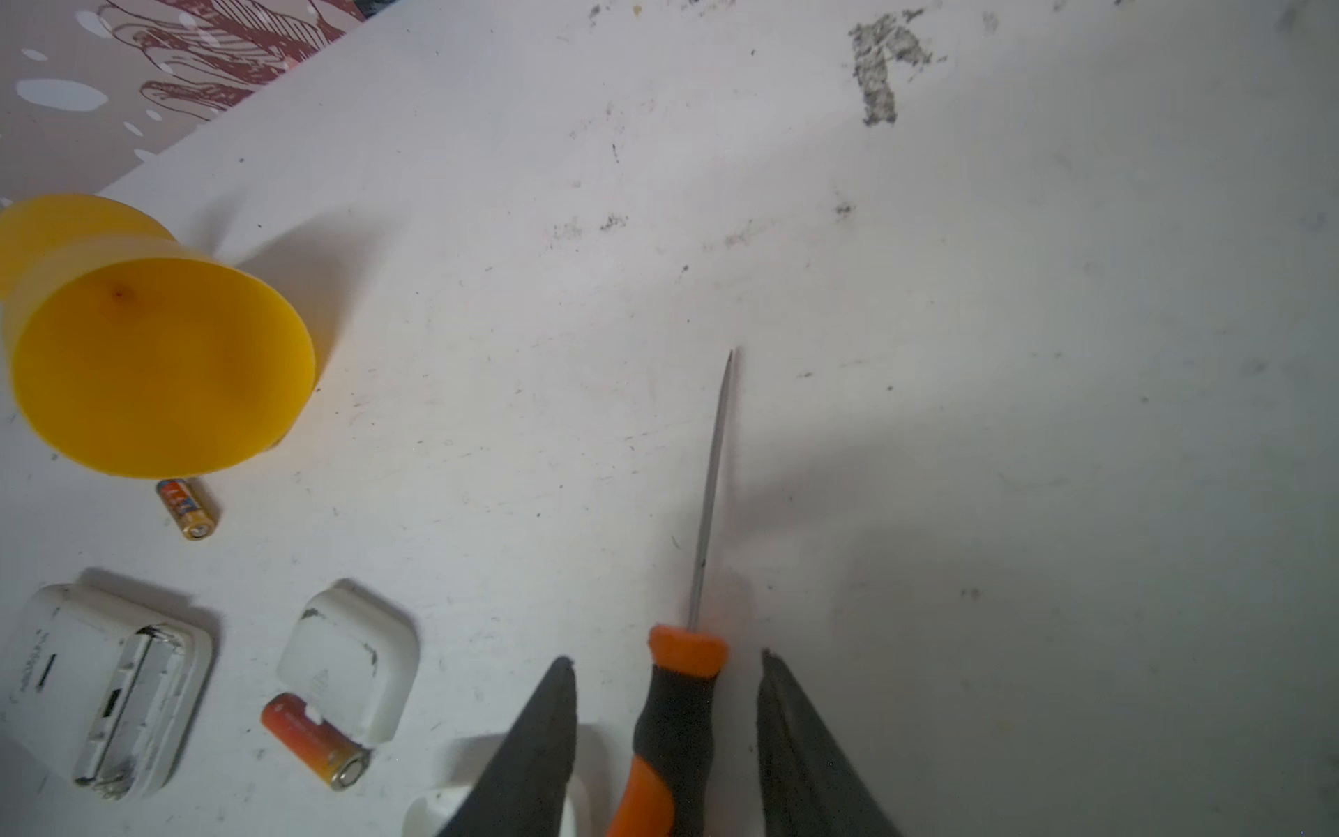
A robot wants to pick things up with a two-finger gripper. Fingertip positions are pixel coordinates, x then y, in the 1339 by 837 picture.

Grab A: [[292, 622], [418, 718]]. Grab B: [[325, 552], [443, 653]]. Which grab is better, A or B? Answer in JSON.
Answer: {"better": "A", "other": "slips"}

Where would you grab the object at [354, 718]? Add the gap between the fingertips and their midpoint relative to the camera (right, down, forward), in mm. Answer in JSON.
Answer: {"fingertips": [[285, 632], [415, 737]], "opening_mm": 74, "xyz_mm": [-109, 84, 158]}

